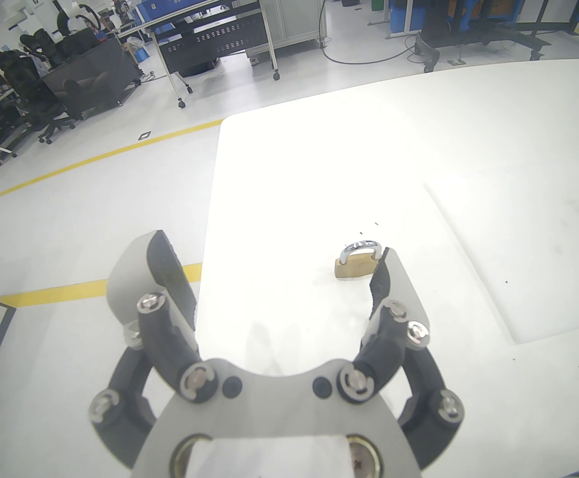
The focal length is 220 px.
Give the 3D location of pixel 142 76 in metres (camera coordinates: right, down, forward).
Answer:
(-2.253, -2.625, 3.312)

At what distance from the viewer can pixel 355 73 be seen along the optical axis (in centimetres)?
189.9

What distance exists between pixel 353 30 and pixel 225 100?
1.98 meters

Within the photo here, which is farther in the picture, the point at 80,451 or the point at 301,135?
the point at 80,451

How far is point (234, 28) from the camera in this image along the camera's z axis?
71.25 inches

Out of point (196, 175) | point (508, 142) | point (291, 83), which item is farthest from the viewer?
point (291, 83)

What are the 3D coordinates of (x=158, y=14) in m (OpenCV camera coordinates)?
(-0.987, -1.791, 1.569)

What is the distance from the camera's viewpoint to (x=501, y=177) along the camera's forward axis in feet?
0.85

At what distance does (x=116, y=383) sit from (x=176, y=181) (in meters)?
1.69

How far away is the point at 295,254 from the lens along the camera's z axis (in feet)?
0.85

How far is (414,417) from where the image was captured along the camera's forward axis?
6.5 cm

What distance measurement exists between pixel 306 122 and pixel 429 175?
234 mm

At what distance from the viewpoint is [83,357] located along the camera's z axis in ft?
3.09

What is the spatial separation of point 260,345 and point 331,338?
7.0 centimetres

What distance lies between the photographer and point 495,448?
0.457 feet

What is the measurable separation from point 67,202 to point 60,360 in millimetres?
1379

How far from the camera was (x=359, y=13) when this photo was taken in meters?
2.97

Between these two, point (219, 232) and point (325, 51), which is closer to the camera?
point (219, 232)

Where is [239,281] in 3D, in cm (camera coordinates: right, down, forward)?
(-4.9, 5.0, 25.5)

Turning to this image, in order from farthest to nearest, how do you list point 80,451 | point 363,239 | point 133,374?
point 80,451 → point 363,239 → point 133,374

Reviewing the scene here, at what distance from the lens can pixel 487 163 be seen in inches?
10.81

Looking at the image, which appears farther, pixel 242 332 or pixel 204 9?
pixel 204 9

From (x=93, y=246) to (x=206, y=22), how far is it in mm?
2026
